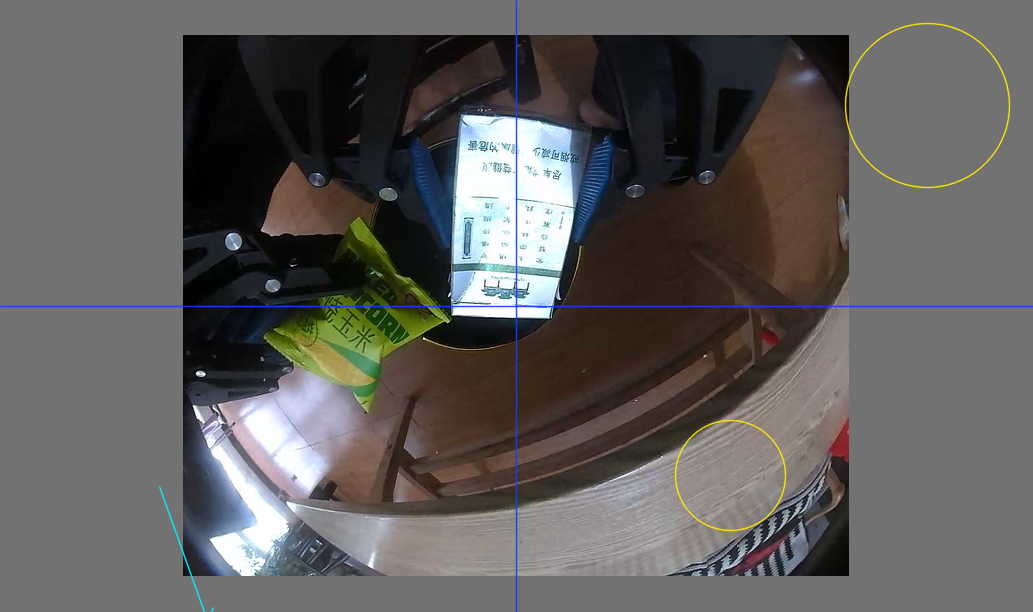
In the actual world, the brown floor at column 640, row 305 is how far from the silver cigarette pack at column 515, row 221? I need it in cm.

49.9cm

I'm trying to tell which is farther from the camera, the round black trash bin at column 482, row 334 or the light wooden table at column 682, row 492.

the round black trash bin

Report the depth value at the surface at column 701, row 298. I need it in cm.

50.4cm

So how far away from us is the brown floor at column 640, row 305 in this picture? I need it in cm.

52.3cm

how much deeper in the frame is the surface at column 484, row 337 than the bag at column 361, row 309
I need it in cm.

18.2cm

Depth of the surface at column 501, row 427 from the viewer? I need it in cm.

64.0cm

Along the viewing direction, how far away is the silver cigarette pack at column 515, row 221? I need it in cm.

11.1cm

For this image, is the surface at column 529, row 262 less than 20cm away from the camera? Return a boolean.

true

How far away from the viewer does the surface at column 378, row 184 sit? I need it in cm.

6.7cm

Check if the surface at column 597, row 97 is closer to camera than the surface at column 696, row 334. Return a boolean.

true

